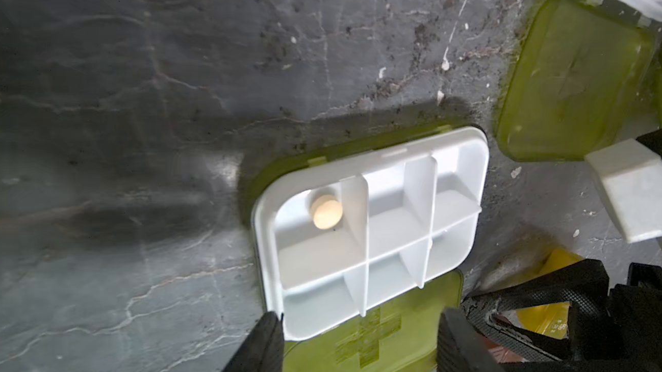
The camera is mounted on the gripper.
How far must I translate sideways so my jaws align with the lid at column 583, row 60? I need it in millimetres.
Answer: Right: 109 millimetres
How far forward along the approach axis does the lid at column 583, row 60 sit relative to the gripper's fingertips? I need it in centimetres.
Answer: 10 centimetres
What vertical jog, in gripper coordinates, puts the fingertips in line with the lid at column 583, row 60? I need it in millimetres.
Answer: Up: 45 millimetres
